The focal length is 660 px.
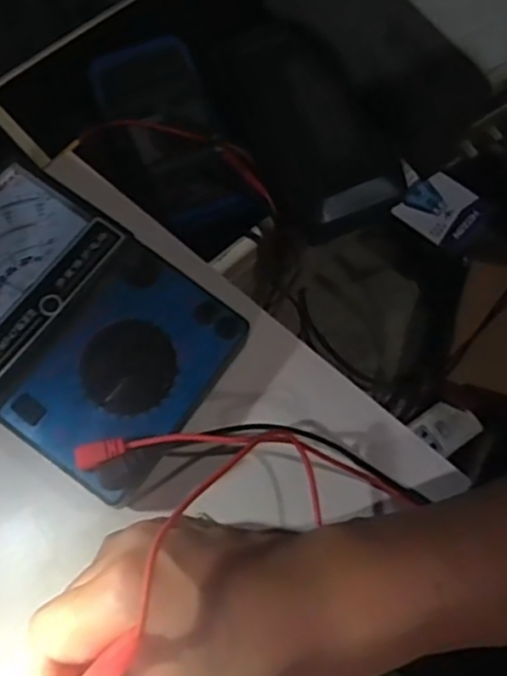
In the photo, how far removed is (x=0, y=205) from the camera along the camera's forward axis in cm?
34.1

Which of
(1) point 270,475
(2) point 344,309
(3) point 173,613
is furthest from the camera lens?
(2) point 344,309

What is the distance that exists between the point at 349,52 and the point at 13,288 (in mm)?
405

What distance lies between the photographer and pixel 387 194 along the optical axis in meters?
0.529

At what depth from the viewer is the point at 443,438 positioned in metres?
0.793

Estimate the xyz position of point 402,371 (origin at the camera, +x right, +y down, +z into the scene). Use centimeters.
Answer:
(18.7, 3.9, 85.6)

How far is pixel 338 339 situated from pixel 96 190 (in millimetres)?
537

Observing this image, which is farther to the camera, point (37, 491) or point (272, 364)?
point (272, 364)

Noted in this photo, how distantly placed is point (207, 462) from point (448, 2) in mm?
386

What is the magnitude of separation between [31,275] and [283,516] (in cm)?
17.5

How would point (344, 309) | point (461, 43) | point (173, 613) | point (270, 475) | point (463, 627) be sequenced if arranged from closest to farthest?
point (173, 613), point (463, 627), point (270, 475), point (461, 43), point (344, 309)

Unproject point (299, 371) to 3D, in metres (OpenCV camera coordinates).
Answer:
(0.024, 0.017, 0.366)

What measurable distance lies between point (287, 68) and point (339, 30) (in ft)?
0.216

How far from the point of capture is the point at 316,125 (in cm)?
55.8

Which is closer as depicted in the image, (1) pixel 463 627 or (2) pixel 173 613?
(2) pixel 173 613

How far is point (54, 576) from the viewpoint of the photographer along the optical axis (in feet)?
1.067

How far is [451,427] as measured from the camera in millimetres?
798

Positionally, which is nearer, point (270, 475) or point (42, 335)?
point (42, 335)

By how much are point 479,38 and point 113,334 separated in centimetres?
35.8

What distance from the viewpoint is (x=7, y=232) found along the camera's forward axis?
33.7 cm

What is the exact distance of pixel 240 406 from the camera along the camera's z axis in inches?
13.95

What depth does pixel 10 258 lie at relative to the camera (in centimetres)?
33.3

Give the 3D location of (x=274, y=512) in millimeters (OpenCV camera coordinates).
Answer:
(10, 85, 342)
